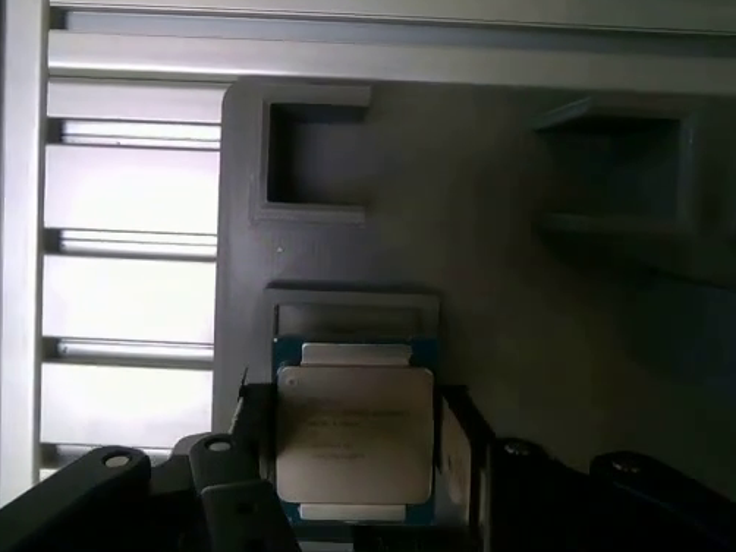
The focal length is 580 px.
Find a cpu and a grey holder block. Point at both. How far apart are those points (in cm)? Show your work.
Cpu: at (357, 425), depth ≈ 15.5 cm
Grey holder block: at (484, 236), depth ≈ 20.0 cm
Offset in the image plane ≈ 6.9 cm
Depth offset = 20.0 − 15.5 = 4.5 cm
Distance = √(offset in the image plane² + depth offset²) = √(6.9² + 4.5²) = 8.2 cm
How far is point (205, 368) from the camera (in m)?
0.210
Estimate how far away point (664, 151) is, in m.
0.169
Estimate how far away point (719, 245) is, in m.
0.201
